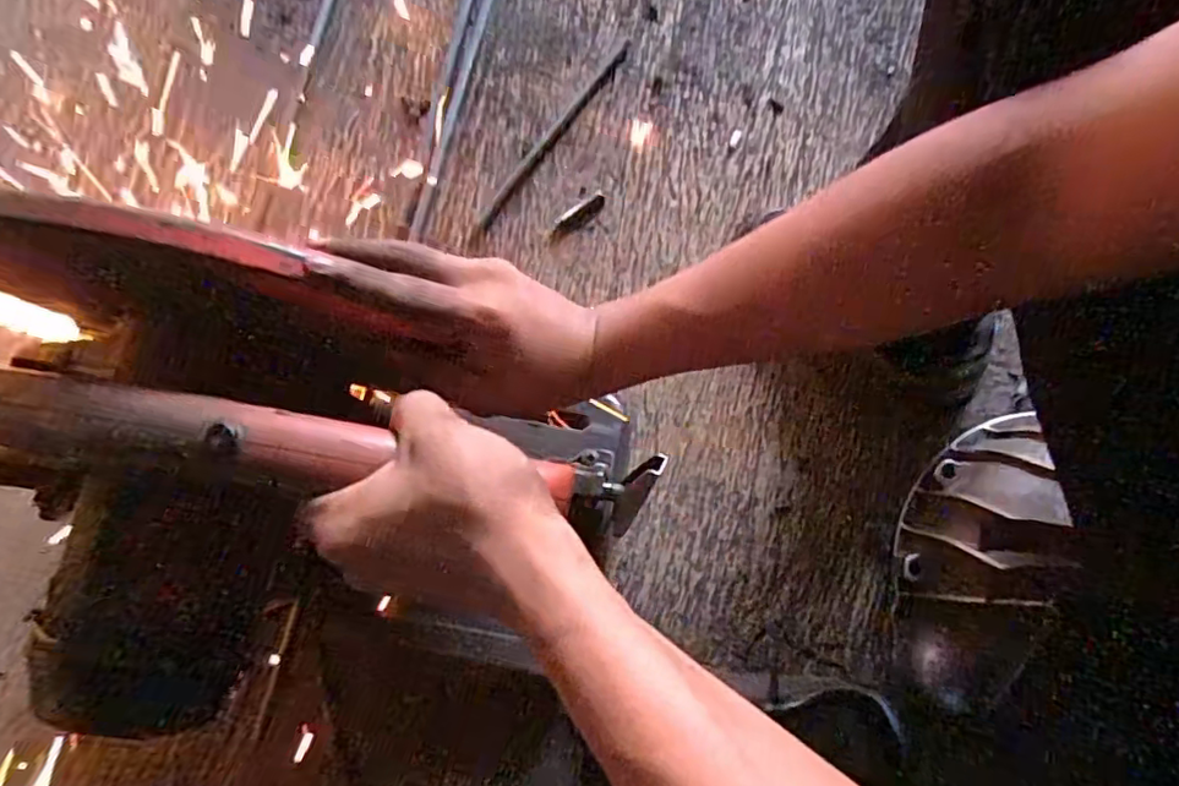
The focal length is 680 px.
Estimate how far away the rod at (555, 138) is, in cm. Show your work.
Edge pixels: (630, 42), (469, 240)
Actual span ≈ 28.4 cm
Apparent span = √((630 − 469)² + (240 − 42)²) = 255 px
Distance from the camera = focal length × actual span ÷ apparent span = 680 × 28.4 ÷ 255 = 75.7 cm
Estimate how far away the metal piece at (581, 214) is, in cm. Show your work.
Edge pixels: (550, 233), (606, 198)
Actual span ≈ 7.1 cm
Apparent span = √((606 − 550)² + (233 − 198)²) = 66 px
Distance from the camera = focal length × actual span ÷ apparent span = 680 × 7.1 ÷ 66 = 73.2 cm
